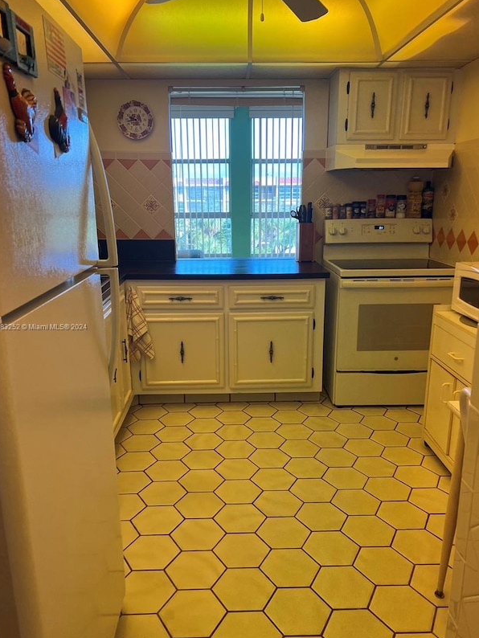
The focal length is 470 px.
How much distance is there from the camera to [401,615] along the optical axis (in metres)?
1.54

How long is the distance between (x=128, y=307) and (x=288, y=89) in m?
1.88

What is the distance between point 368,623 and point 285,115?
3.24 metres

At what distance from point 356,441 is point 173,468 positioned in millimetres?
1035

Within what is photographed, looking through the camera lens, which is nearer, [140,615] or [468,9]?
[140,615]

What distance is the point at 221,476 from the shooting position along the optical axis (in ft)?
7.59

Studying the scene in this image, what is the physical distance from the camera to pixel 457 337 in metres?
2.15

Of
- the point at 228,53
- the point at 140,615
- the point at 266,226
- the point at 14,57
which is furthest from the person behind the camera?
the point at 266,226

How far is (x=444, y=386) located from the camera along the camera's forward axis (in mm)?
2237

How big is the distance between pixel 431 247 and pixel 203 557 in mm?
2630

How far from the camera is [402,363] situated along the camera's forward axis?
2.98 m

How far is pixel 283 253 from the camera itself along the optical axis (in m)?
3.84

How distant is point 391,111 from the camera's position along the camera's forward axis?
2960 millimetres

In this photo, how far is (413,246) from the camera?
11.2ft

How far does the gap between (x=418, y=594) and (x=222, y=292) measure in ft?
6.19

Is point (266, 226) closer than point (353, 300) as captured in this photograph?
No

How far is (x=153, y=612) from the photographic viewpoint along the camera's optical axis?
61.5 inches

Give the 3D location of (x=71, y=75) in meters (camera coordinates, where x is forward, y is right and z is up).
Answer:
(1.12, -0.40, 0.58)

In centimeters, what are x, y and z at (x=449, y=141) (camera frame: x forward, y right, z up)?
(300, 134, 114)

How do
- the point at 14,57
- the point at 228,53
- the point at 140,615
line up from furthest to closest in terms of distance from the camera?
the point at 228,53 → the point at 140,615 → the point at 14,57

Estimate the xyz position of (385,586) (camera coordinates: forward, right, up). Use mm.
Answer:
(1658, 523, -959)

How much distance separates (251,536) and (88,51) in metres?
2.62

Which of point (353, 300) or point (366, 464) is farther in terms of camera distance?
point (353, 300)
